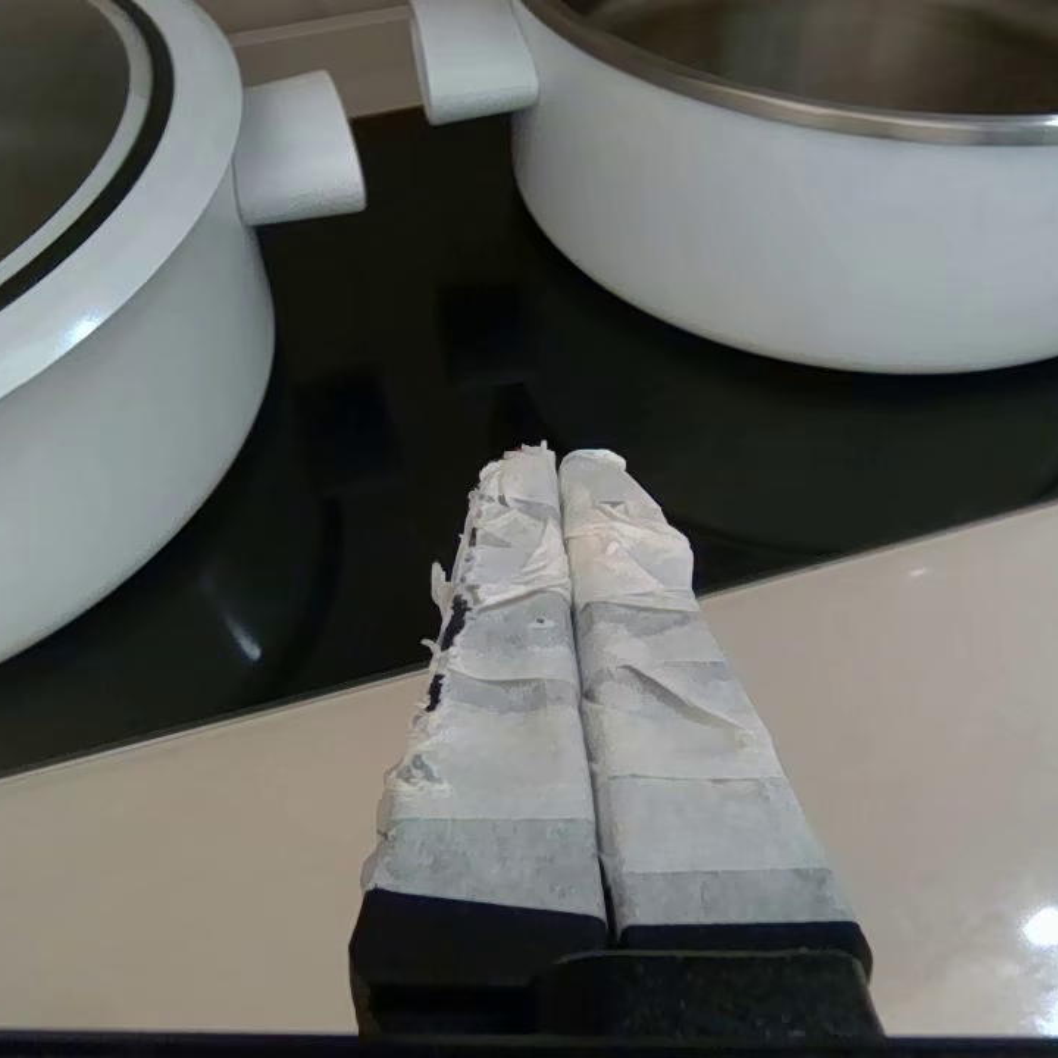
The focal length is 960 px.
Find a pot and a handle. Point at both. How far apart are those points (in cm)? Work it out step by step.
Pot: pixel (883, 185), depth: about 31.2 cm
Handle: pixel (479, 83), depth: about 36.0 cm
Offset in the image plane: about 14.4 cm
Depth offset = 36.0 - 31.2 = 4.8 cm
Total distance = sqrt(offset in the image plane^2 + depth offset^2) = sqrt(14.4^2 + 4.8^2) = 15.2 cm
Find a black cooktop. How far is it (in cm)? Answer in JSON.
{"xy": [459, 350], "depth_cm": 40.3}
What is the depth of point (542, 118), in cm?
37.2
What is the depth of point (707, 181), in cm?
33.8
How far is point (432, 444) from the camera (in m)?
0.371
